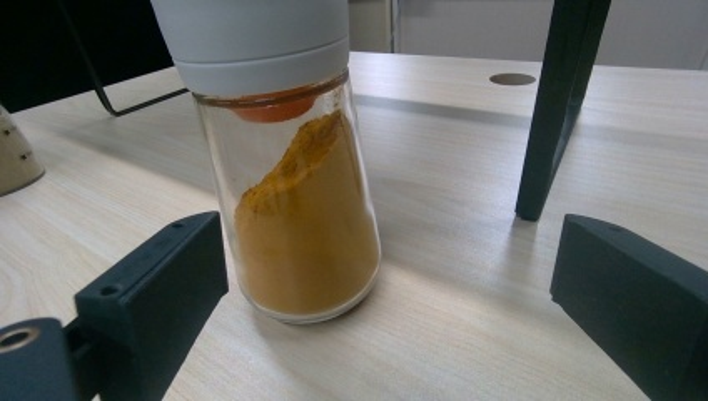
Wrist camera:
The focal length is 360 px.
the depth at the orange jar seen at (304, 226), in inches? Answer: Roughly 5.1 in from the viewpoint.
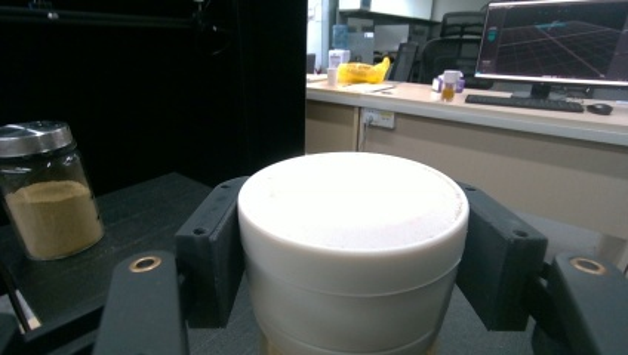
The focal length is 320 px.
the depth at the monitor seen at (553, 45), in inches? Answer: Roughly 55.8 in from the viewpoint.
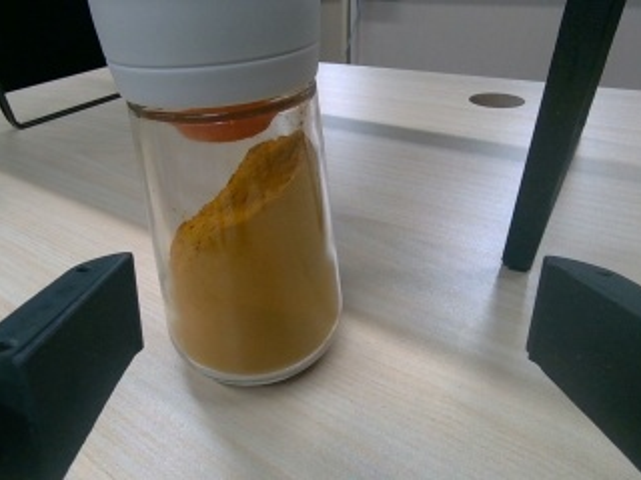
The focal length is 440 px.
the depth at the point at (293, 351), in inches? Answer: Roughly 5.9 in from the viewpoint.
